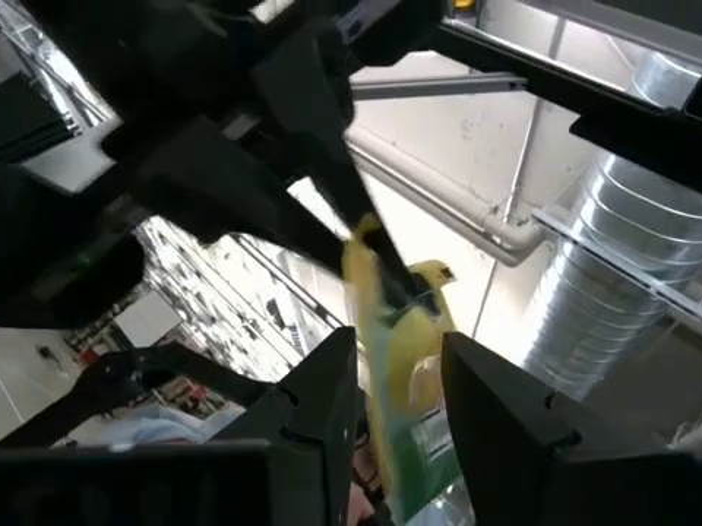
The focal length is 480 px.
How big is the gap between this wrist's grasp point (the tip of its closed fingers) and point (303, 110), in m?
0.07

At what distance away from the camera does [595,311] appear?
1820 mm

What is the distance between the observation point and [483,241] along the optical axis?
2.28 metres

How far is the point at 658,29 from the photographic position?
2.791 ft

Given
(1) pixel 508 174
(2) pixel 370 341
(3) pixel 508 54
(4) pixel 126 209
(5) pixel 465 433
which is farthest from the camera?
(1) pixel 508 174

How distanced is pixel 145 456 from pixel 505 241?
2.31m

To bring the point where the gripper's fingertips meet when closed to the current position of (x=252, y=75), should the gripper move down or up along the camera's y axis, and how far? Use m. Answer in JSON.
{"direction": "up", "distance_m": 0.070}

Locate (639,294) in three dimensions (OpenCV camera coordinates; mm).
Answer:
(1028, 112, 1647)

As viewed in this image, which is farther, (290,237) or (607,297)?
(607,297)

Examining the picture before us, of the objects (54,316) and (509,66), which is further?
(509,66)

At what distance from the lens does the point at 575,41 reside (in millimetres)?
1611

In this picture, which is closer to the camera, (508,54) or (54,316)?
(54,316)

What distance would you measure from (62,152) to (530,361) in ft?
12.05

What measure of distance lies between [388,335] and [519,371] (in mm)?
42

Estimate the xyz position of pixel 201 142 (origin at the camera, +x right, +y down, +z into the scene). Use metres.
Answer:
(-0.039, -0.032, 0.125)

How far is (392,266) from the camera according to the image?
12.9cm

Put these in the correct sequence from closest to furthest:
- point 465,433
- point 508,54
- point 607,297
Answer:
point 465,433 < point 508,54 < point 607,297

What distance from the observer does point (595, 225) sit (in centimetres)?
158.7

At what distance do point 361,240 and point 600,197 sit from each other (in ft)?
5.33

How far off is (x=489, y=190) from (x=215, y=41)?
2362 mm

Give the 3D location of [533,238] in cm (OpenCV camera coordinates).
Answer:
(84.5, -11.1, 217.3)

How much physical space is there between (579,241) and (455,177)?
94.5 centimetres

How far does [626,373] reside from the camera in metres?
2.13

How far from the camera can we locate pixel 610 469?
4.7cm

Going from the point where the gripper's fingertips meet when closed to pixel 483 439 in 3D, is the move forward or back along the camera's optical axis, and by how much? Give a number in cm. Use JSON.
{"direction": "back", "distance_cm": 3.0}

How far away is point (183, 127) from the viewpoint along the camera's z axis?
0.12 metres

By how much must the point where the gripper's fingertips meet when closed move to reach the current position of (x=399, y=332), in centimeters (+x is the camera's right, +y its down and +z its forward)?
(0.0, -0.2, 1.2)
